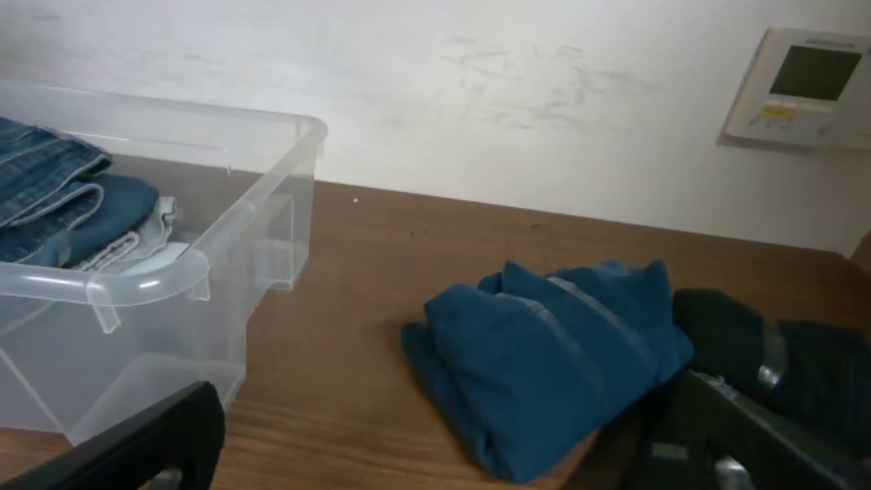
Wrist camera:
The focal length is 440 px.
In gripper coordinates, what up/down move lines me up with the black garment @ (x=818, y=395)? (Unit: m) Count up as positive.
-0.164

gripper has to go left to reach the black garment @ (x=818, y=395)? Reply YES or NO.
NO

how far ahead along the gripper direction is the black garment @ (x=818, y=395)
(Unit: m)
0.177

